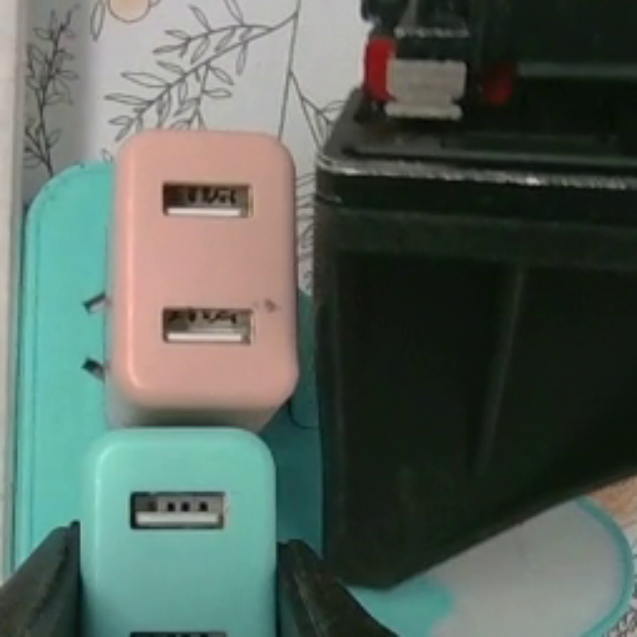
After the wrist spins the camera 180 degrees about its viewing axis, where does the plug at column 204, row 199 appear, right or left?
Right

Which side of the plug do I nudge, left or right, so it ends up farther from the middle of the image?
Right

